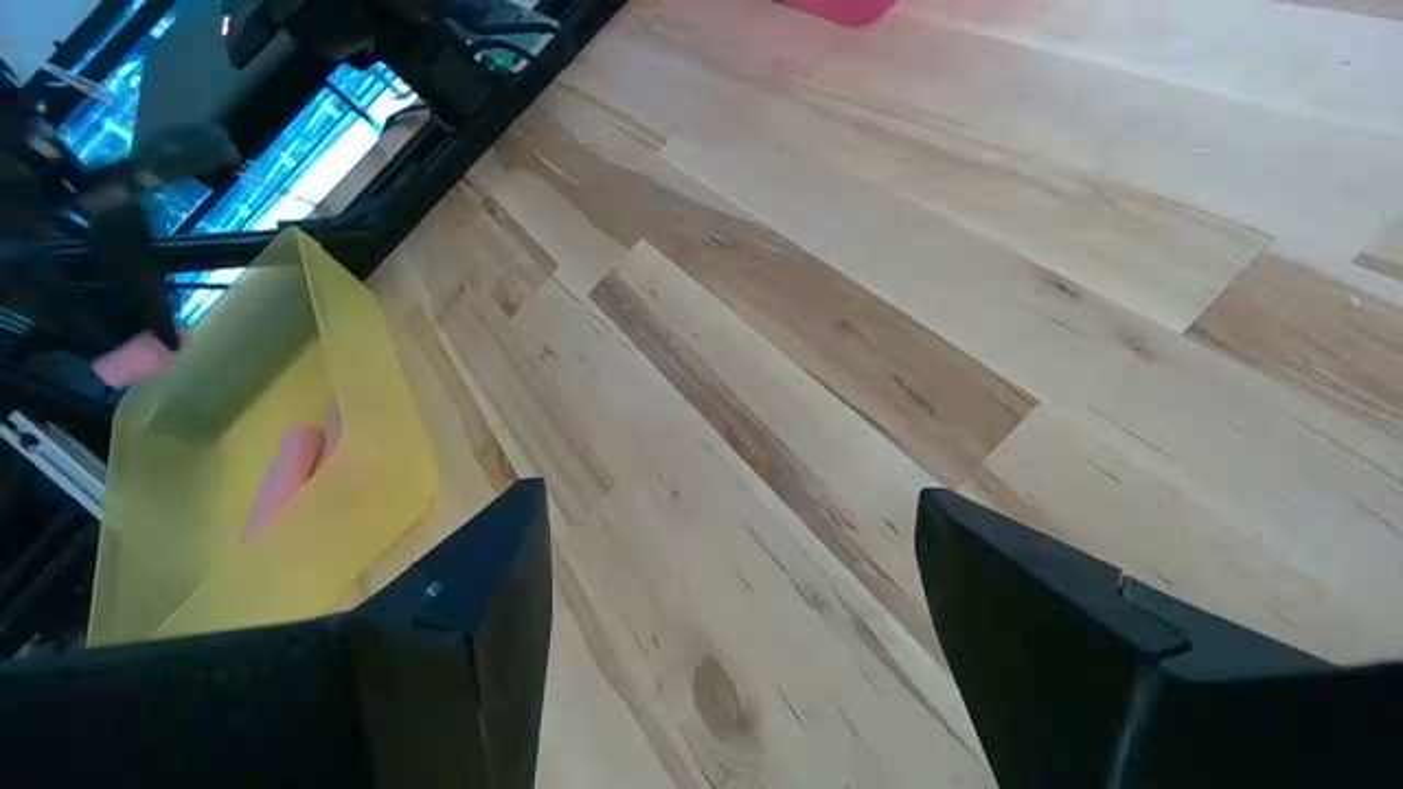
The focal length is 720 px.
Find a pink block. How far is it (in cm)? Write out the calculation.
Pixel: (139, 358)
Endpoints: (103, 379), (162, 345)
Size in the image = √((162 - 103)² + (379 - 345)²) = 68 px
Actual size ≈ 3.3 cm
Distance = focal length · actual size / size in the image = 720 · 3.3 / 68 = 34.9 cm
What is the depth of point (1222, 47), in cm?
27.0
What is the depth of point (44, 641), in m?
0.57
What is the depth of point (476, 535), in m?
0.09
